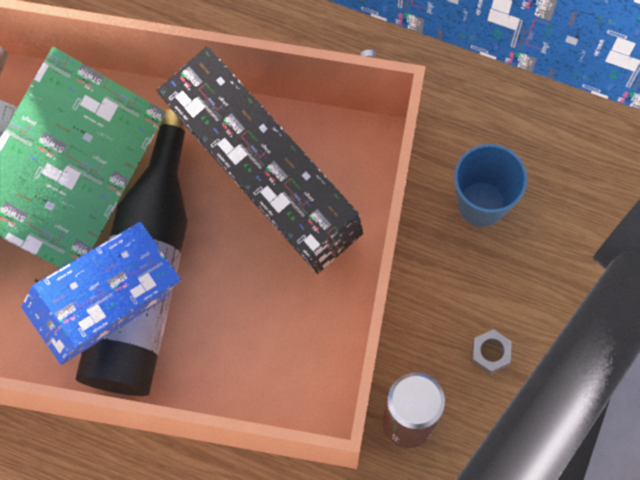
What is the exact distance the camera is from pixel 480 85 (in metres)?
1.41

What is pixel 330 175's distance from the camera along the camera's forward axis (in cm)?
138.0

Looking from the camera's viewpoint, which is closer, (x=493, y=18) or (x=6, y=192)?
(x=6, y=192)

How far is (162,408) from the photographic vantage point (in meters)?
1.19

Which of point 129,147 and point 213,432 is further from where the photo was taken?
point 129,147

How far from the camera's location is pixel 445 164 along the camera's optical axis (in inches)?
54.58

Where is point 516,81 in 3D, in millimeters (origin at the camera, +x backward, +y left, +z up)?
(-1415, -221, 178)

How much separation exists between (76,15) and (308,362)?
0.43 meters

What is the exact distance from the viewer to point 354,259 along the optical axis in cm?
135.1

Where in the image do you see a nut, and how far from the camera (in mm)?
(500, 343), 1310 mm

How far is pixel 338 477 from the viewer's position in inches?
50.60

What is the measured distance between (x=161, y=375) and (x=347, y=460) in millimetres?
220

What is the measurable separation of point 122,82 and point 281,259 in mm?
275

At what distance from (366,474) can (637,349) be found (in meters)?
0.41

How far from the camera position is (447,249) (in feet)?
4.45

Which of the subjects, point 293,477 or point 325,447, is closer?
point 325,447

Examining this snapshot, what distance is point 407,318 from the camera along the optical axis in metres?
1.33

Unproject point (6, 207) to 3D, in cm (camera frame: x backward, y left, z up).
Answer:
(-126.9, 31.5, 3.3)
